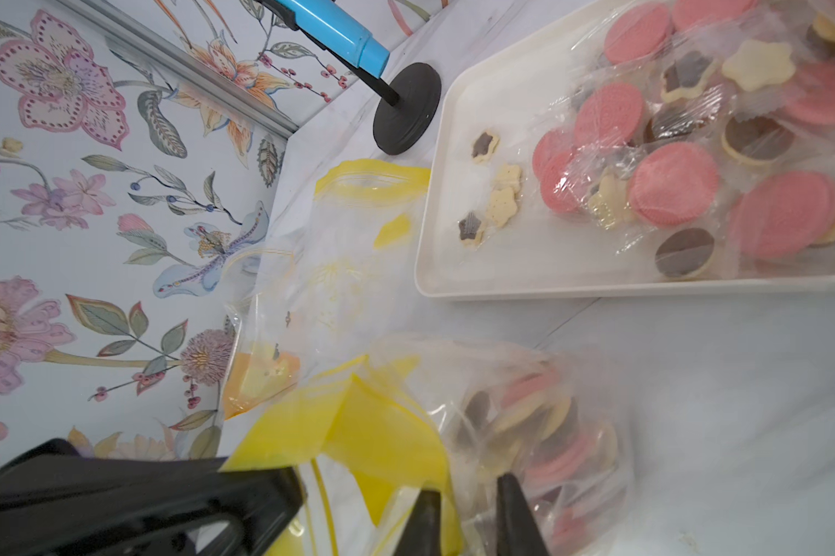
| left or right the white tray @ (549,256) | right |
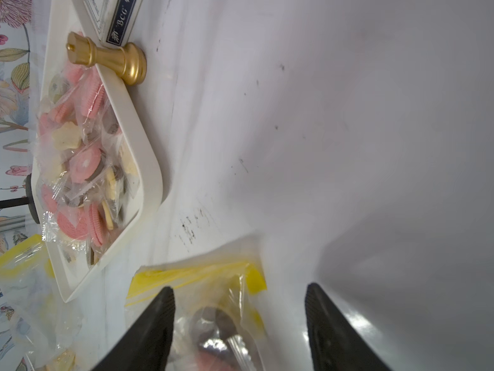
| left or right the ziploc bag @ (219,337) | left |
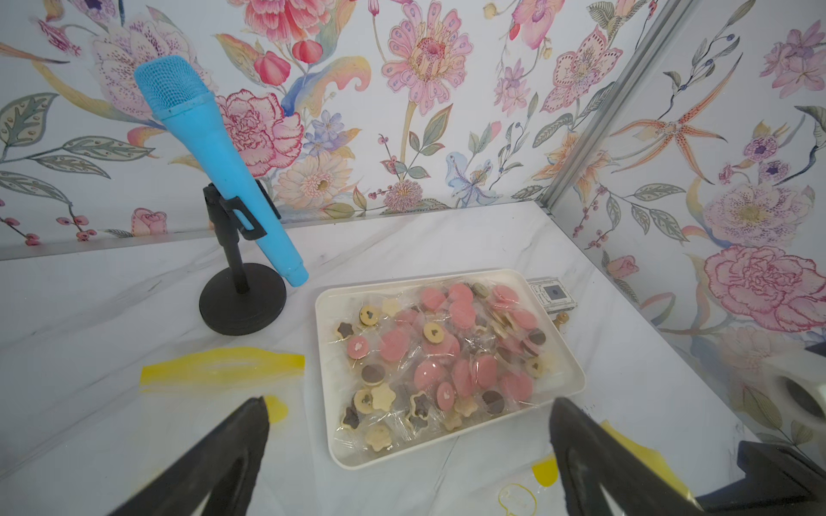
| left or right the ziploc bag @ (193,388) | left |
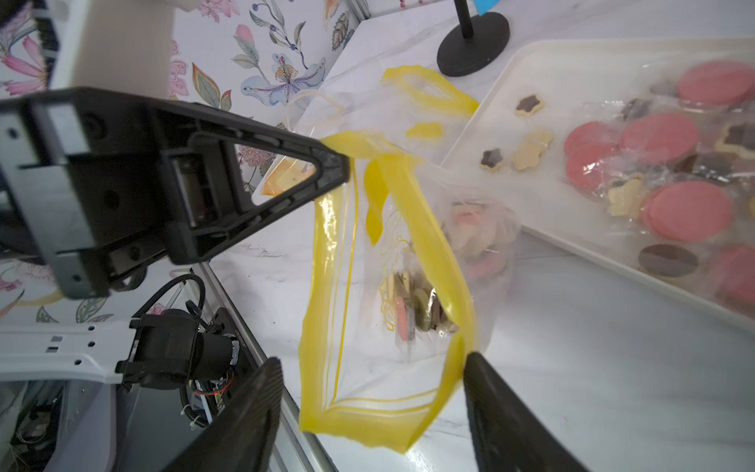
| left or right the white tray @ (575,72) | right |
